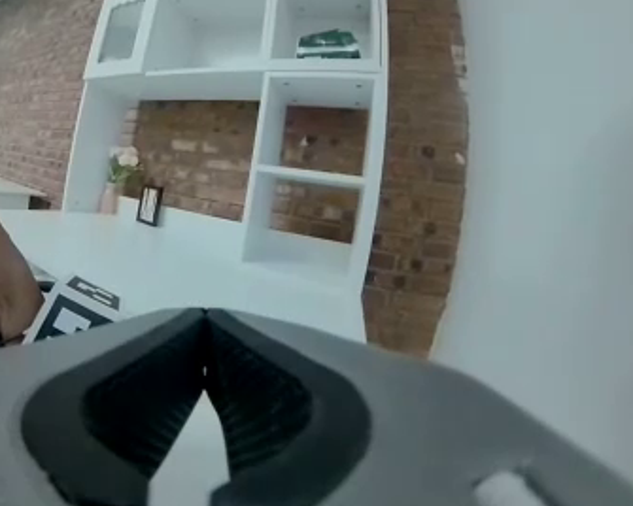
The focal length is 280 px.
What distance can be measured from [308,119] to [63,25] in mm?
1918

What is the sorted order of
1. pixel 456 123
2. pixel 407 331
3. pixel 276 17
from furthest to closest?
pixel 407 331, pixel 456 123, pixel 276 17

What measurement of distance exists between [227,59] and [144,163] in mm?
622

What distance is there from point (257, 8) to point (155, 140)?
29.19 inches

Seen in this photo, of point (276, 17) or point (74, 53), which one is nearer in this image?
point (276, 17)

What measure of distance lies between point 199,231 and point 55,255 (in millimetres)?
611

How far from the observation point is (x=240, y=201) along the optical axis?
1.087m

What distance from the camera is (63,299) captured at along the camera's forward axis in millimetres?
170

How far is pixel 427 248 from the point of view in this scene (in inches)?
42.47

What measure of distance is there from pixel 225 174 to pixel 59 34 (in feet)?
5.657

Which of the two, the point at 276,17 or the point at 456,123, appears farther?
the point at 456,123

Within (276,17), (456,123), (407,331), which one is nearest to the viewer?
(276,17)

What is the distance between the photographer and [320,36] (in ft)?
2.181

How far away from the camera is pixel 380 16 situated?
62.6cm

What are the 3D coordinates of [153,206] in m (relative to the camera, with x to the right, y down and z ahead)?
(-0.640, -0.160, 1.013)

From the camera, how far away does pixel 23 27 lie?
0.986 m

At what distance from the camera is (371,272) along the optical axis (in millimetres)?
1104

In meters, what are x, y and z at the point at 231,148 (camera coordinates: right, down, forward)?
(-0.325, -0.412, 1.056)

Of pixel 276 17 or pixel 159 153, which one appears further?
pixel 159 153

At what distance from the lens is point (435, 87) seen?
3.222 ft

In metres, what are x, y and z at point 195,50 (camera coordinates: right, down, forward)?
(-0.465, -0.849, 0.921)

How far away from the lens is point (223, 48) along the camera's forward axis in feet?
3.024

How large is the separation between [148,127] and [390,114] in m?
1.056
